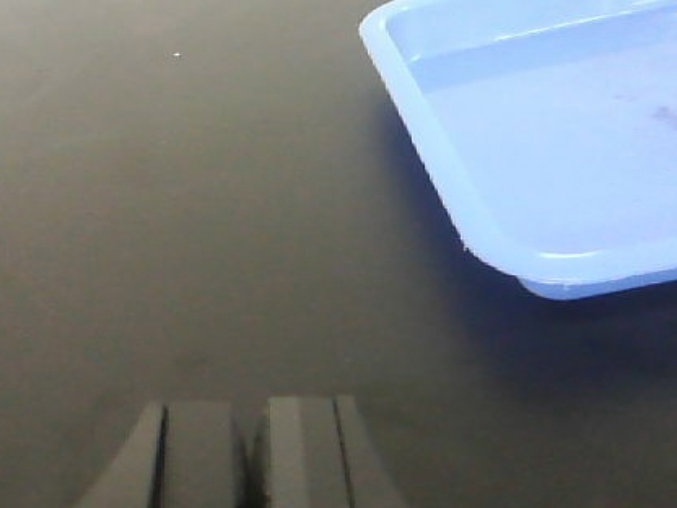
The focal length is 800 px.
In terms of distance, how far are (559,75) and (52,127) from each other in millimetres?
287

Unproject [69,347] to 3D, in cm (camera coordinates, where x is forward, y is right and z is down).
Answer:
(31.0, -10.7, 3.7)

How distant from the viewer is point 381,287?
31.8 cm

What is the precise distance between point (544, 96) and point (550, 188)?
79 mm

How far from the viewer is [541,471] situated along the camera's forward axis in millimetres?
246

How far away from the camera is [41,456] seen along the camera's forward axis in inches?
10.55

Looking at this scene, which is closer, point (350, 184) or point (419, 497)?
point (419, 497)

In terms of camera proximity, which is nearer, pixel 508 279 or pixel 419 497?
pixel 419 497

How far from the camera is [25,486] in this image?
0.259m

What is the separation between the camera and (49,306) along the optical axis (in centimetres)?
33.1

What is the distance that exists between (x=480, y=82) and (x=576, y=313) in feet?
0.589

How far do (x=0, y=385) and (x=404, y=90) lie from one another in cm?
22.1

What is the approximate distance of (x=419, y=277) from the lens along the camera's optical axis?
1.050ft

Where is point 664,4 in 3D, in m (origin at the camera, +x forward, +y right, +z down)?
(0.475, 0.182, -0.141)

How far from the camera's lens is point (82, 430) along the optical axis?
27.5cm

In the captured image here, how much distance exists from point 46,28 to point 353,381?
0.456 metres

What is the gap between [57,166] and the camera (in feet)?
1.406

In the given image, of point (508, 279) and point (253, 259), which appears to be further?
point (253, 259)

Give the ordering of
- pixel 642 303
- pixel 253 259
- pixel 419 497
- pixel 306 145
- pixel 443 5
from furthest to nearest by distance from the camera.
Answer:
pixel 443 5
pixel 306 145
pixel 253 259
pixel 642 303
pixel 419 497

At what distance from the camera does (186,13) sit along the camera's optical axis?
58.7 centimetres

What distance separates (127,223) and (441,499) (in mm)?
206

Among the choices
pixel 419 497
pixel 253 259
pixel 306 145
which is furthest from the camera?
pixel 306 145

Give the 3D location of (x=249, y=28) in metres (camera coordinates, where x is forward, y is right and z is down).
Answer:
(0.549, -0.061, -0.156)
